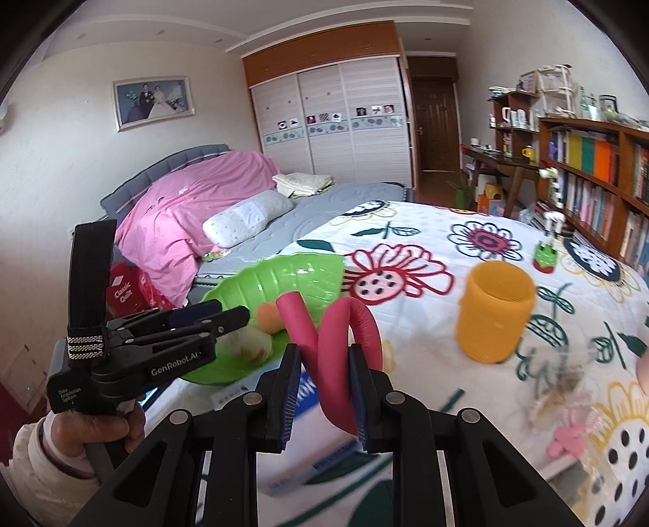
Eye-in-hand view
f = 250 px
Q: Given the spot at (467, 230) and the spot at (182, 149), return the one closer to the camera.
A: spot at (467, 230)
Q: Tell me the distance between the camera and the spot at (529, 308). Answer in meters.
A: 0.153
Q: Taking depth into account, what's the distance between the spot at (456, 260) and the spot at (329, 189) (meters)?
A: 2.075
